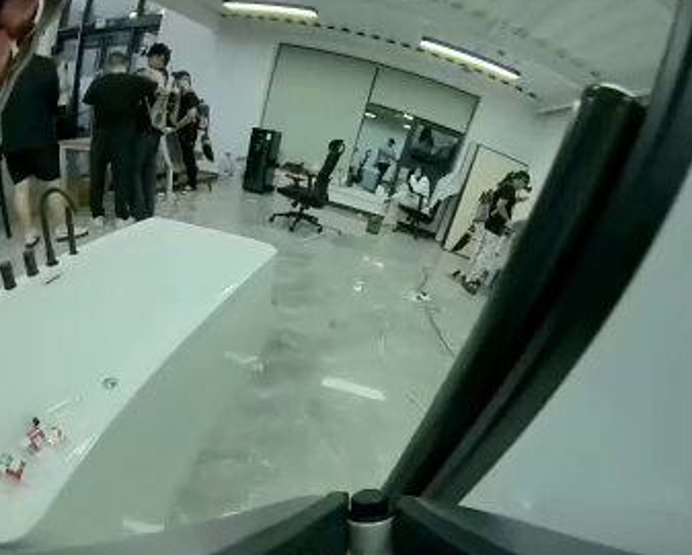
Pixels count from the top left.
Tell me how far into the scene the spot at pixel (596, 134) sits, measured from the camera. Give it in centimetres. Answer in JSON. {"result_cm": 7.0}
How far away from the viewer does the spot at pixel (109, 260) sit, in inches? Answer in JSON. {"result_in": 42.6}
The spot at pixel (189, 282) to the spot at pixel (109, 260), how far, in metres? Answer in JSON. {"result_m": 0.367}
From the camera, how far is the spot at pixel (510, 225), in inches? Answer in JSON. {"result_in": 131.4}
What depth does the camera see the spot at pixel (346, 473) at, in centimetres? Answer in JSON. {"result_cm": 111.2}
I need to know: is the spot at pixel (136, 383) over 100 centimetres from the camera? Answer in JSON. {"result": false}
